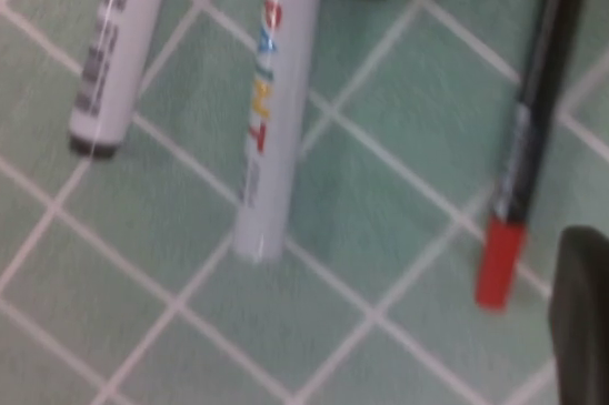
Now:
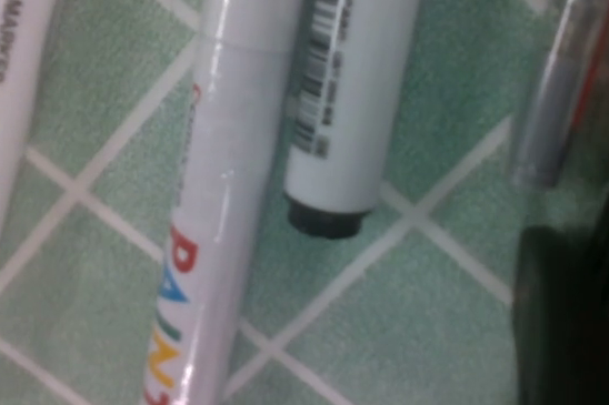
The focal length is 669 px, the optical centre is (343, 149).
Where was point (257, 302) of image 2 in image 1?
[320, 75]
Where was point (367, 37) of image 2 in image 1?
out of view
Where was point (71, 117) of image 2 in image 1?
out of view
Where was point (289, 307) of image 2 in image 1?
[342, 78]
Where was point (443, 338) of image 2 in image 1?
[449, 92]
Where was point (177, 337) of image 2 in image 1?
[270, 77]
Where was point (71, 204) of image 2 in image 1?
[198, 12]
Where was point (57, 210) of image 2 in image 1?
[188, 17]
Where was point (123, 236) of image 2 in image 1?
[231, 33]
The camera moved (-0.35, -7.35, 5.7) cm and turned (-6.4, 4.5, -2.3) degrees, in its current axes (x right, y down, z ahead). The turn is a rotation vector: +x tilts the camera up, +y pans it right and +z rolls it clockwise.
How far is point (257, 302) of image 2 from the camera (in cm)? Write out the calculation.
Match in image 1: (320, 75)
Lens distortion: small
Without the rotation = (320, 75) rotated by (6.4, -4.5, 2.3) degrees = (271, -5)
Shift in y = -5 - 302 = -307 px
Pixels from centre = -5 - 149 = -154 px
Depth = (focal length × move down - pixels from centre × move ahead) / shift = (669 × (-7.35) - (-154) × 5.7) / (-307) = (-4917.15 - (-877.8)) / (-307) = -4039.35 / (-307) = 13.2 cm
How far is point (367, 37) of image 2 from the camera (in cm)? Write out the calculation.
Match in image 1: out of view, so can't triangulate
Depth by eye ≈ 10.0 cm
